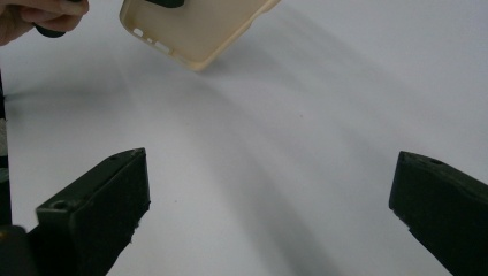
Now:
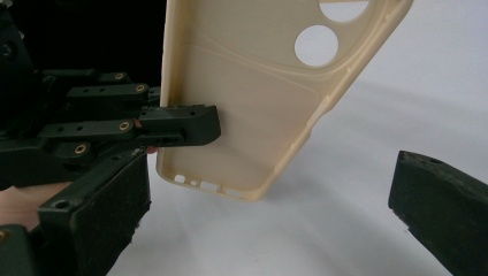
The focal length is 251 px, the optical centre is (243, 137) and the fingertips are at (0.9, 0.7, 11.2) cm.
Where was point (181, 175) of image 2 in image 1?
[140, 29]
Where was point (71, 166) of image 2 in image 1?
out of view
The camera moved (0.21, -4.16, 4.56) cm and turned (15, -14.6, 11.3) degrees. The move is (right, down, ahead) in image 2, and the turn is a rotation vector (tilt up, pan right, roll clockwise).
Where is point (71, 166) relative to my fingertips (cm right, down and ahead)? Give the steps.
Match in image 1: out of view, so can't triangulate
Estimated depth ≈ 12.4 cm
Right of the camera = (x - centre x) × depth / focal length = (71 - 243) × 12.4 / 251 = -8.5 cm
Down from the camera = (y - centre y) × depth / focal length = (166 - 137) × 12.4 / 251 = 1.4 cm
Offset = (right, down, depth) - fingertips = (-8.5, 1.4, 12.4) - (0.9, 0.7, 11.2) = (-9.4, 0.7, 1.2) cm
Between the fingers? no
